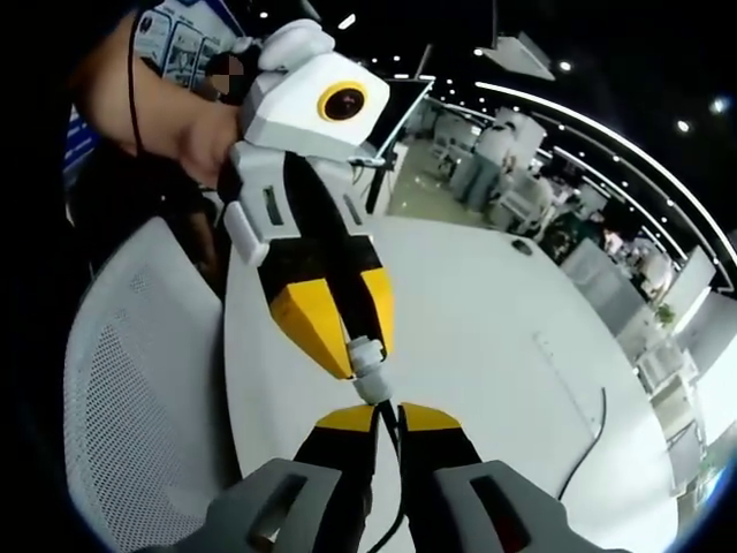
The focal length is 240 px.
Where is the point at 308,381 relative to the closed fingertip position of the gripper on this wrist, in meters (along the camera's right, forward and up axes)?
(-0.088, 0.140, -0.052)

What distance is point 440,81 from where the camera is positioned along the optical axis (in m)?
3.750

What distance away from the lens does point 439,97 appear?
398.6 cm

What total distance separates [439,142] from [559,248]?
3515 mm

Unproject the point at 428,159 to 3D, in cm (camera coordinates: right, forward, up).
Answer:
(94.4, 411.5, 240.7)

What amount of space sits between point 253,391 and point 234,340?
0.075 m

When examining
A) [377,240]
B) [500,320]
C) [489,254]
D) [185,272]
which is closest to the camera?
[185,272]

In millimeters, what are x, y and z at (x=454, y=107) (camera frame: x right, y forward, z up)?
(1624, 4050, 3869)

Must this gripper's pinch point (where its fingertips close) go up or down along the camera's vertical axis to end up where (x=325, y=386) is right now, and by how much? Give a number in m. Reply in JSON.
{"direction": "down", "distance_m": 0.057}

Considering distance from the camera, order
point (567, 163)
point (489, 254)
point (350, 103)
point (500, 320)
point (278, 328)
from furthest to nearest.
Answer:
1. point (567, 163)
2. point (489, 254)
3. point (500, 320)
4. point (278, 328)
5. point (350, 103)

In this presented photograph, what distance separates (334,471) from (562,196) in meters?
3.814

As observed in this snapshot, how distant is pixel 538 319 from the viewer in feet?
1.694

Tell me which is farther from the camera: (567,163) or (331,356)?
(567,163)

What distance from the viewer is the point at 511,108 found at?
3.599 meters

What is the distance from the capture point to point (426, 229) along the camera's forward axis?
0.662 m

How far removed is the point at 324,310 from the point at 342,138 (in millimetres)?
101

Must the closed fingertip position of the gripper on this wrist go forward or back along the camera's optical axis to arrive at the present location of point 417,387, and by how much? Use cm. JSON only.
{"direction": "forward", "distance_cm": 17.8}

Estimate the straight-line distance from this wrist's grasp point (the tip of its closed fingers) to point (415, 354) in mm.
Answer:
226

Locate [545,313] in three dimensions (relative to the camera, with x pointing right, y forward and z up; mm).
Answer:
(454, 552, -75)

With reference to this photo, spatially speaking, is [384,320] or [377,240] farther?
[377,240]

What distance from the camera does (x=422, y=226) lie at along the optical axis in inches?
26.25

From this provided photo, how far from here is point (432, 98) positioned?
4.019m

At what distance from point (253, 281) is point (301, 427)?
23.3cm

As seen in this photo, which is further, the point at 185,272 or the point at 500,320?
the point at 500,320

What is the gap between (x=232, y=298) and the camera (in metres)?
0.311

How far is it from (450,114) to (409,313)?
17.614 feet

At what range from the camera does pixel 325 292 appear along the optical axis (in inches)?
4.18
